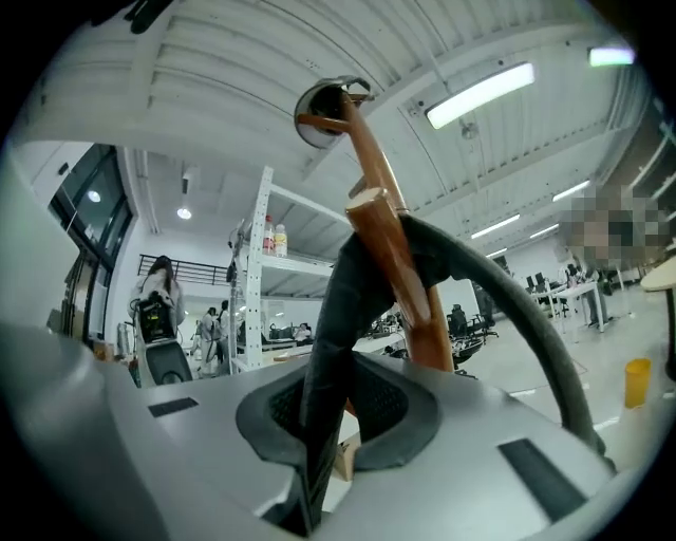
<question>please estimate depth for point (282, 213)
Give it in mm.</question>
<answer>942 millimetres</answer>
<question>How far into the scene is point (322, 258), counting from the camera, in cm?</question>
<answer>166.5 centimetres</answer>
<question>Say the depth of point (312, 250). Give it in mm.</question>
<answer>1479 millimetres</answer>
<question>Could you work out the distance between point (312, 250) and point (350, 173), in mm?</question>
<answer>1177 millimetres</answer>
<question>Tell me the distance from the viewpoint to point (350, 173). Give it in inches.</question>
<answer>72.2 inches</answer>
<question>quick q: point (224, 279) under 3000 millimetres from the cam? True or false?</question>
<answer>False</answer>
